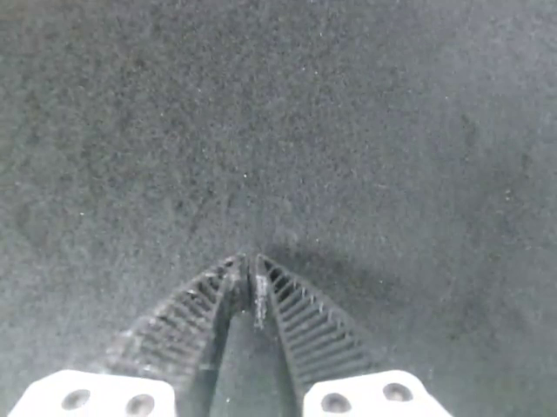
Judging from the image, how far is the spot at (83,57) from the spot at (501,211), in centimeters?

15.5 cm

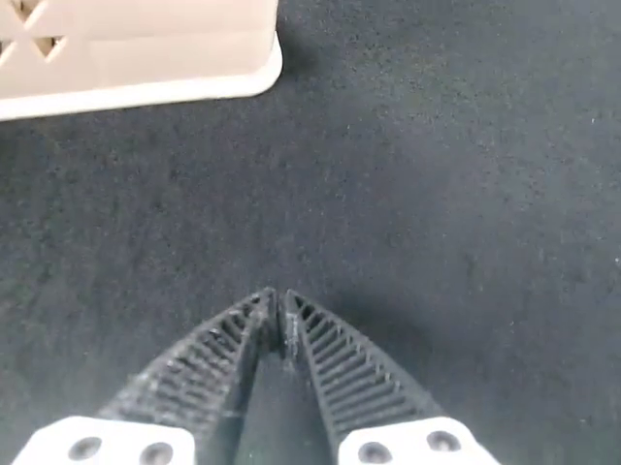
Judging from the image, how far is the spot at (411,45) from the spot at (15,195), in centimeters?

17.0 cm

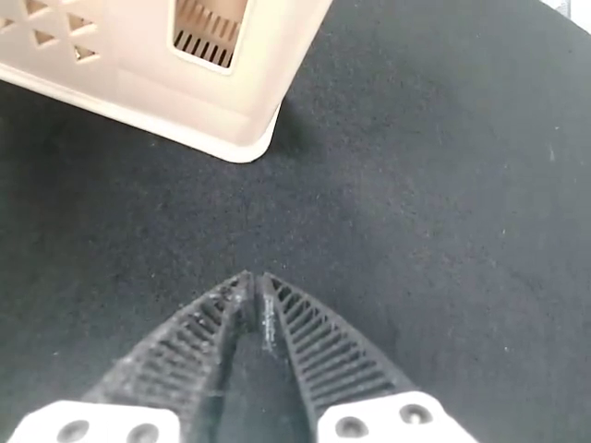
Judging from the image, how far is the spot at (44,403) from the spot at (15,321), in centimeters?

3.1 cm

